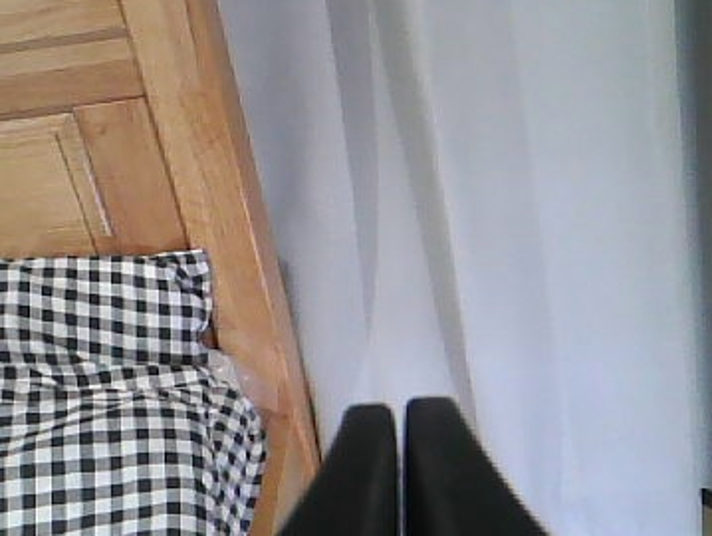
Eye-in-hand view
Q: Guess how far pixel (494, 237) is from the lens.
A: About 93.6 cm.
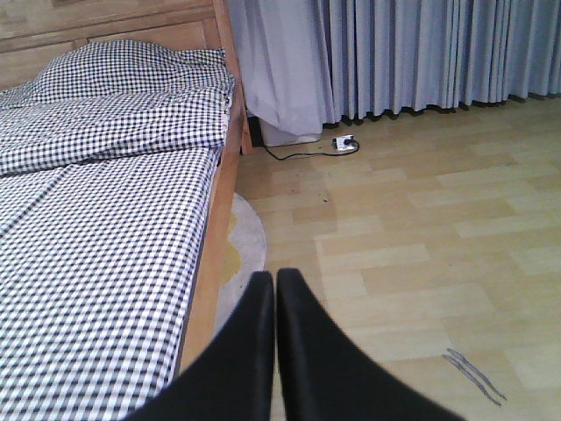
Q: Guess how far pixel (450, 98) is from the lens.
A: About 251.8 cm.
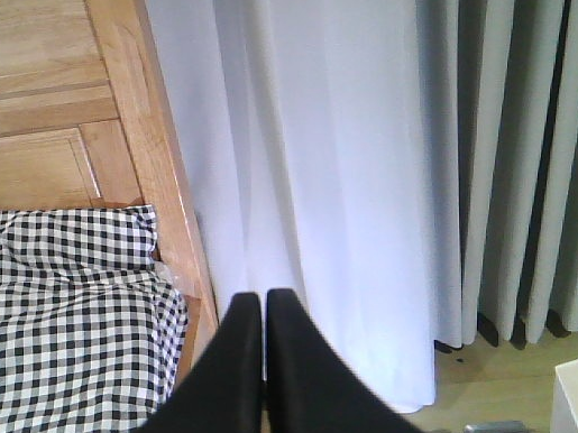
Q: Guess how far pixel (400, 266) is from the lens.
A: About 102.6 cm.
